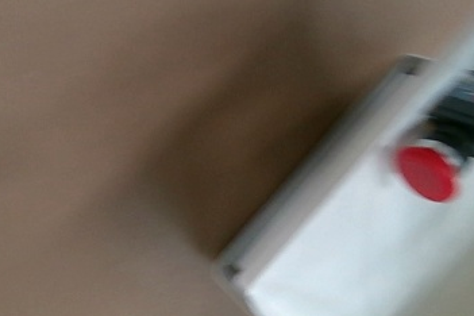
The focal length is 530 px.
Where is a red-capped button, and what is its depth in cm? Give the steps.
Location: (431, 174)
Edges: (402, 148), (454, 194)
Size in the image = √((454 - 402)² + (194 - 148)²) = 69 px
True size ≈ 3.8 cm
Depth = focal length × true size / size in the image = 530 × 3.8 / 69 = 29.2 cm
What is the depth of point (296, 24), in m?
0.413
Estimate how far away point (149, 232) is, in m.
0.433
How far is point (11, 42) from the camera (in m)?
0.298
